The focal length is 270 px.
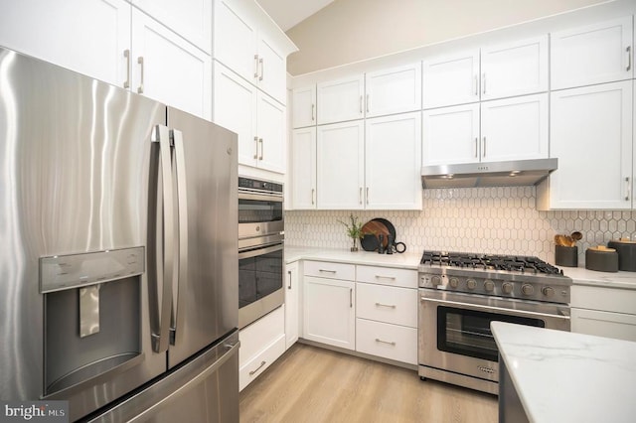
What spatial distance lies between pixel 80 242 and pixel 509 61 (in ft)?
9.48

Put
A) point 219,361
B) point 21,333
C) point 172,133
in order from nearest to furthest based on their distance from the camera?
1. point 21,333
2. point 172,133
3. point 219,361

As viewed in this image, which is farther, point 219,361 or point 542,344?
point 219,361

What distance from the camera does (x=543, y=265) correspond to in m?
2.03

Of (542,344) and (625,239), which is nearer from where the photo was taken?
(542,344)

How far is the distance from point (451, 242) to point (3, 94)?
116 inches

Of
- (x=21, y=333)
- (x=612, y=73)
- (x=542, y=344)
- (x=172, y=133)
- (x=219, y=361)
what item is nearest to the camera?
(x=21, y=333)

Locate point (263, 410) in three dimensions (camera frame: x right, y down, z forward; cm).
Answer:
(-37, 135, 187)

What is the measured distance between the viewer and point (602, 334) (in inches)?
69.1

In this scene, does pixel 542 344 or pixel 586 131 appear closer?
pixel 542 344

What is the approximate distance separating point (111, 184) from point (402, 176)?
223 cm

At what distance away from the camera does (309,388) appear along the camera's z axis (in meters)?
2.09

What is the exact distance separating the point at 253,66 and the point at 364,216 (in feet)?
5.99

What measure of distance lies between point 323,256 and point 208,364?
1527mm

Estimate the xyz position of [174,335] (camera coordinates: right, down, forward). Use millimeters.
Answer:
(-534, 460, 1023)

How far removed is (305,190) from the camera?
297 cm

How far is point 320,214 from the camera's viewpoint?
3297 millimetres

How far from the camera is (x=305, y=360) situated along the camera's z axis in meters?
2.48

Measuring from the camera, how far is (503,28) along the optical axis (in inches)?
84.4

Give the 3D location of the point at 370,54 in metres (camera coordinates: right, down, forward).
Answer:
(0.58, -1.75, 3.05)

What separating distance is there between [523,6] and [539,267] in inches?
89.7

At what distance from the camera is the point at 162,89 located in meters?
1.35

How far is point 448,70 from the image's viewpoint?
2.36 metres
